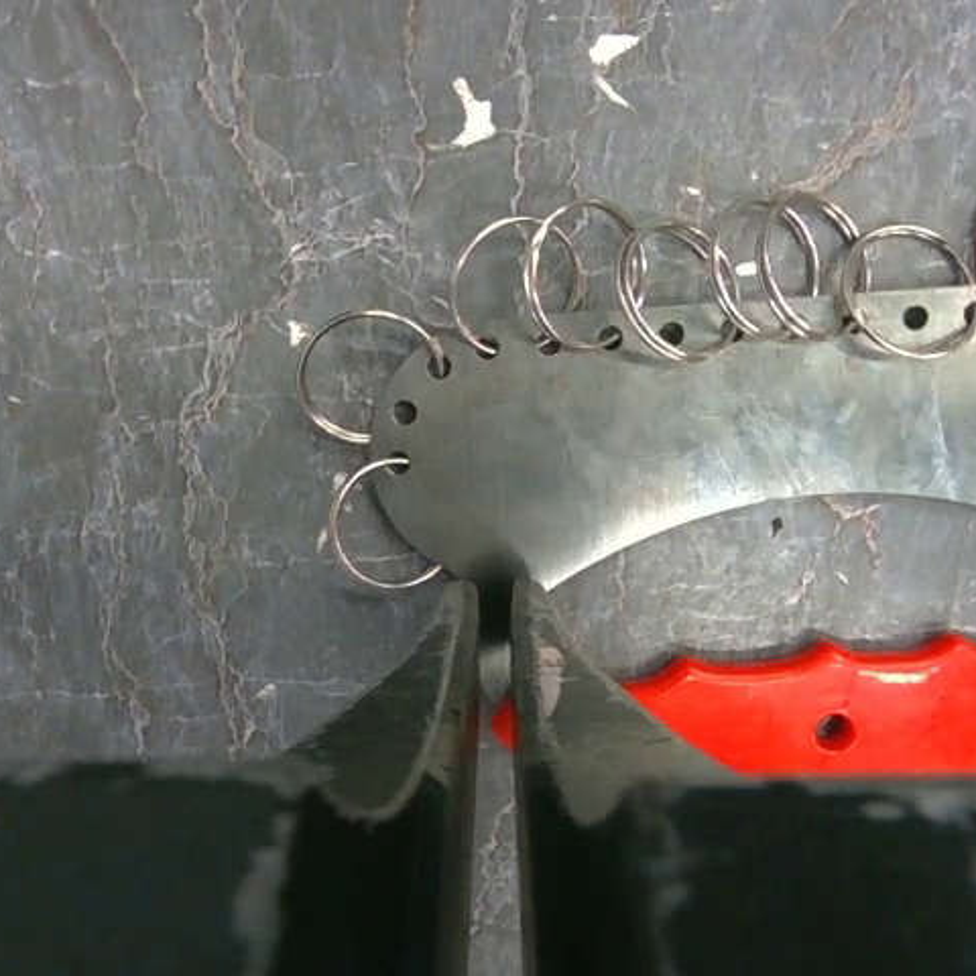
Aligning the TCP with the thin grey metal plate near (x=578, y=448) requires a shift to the right.
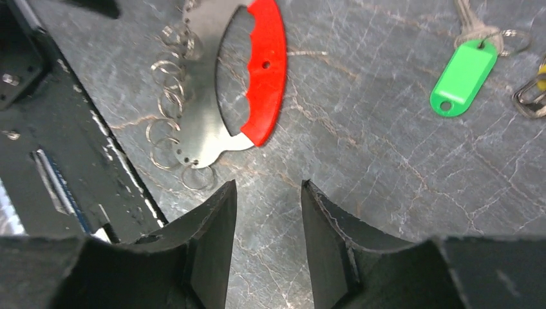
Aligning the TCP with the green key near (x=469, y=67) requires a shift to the right.
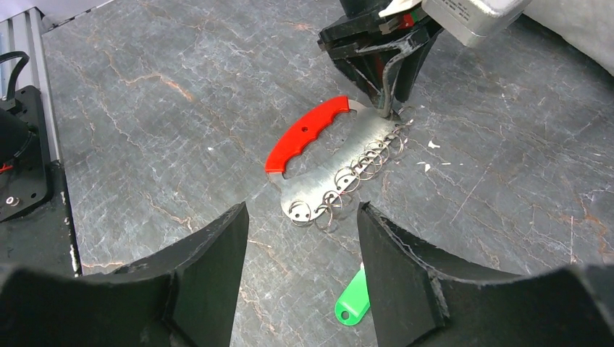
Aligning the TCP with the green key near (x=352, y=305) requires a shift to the right.
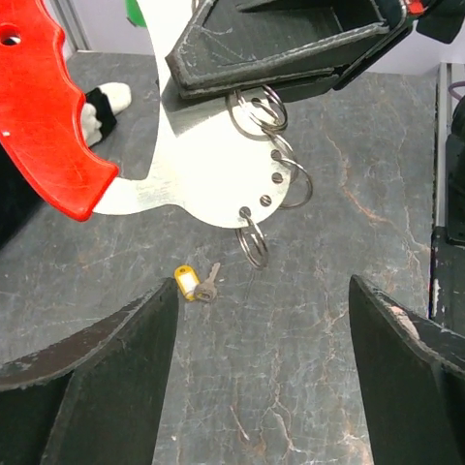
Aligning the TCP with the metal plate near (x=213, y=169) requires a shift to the left.
